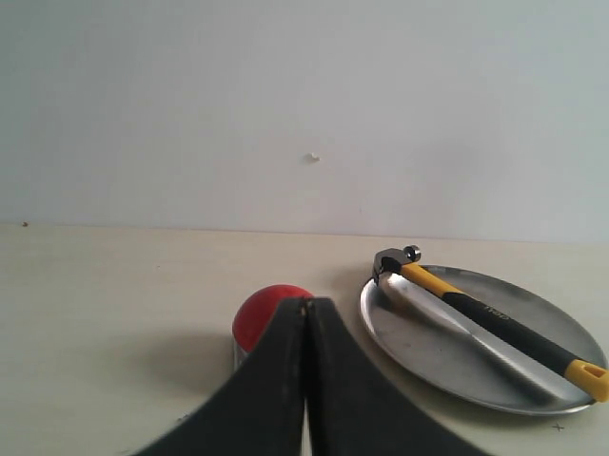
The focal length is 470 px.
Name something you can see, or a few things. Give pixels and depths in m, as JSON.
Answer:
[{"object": "plate", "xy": [429, 332], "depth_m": 0.514}, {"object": "hammer", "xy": [484, 319], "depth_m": 0.482}, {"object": "red button", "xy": [261, 313], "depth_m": 0.409}]

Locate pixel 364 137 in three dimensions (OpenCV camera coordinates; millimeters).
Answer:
(91, -102, 680)

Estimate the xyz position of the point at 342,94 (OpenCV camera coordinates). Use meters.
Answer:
(0.055, -0.156, 0.647)

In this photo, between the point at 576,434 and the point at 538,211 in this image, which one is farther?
the point at 538,211

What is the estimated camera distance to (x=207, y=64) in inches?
23.78

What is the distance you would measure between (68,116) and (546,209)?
73.7 centimetres

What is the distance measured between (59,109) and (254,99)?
9.74 inches

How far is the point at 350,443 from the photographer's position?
0.060m

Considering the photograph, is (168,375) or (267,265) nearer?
(168,375)

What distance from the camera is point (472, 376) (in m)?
0.455

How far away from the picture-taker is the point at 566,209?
79.0cm

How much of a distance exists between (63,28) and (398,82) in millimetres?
428

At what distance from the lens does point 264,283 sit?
0.580m

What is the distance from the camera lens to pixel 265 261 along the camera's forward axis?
634 millimetres

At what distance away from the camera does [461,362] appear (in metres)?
0.474

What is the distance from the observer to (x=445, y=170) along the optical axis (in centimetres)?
72.4

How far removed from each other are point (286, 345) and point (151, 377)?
0.367m

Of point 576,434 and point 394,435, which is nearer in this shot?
point 394,435
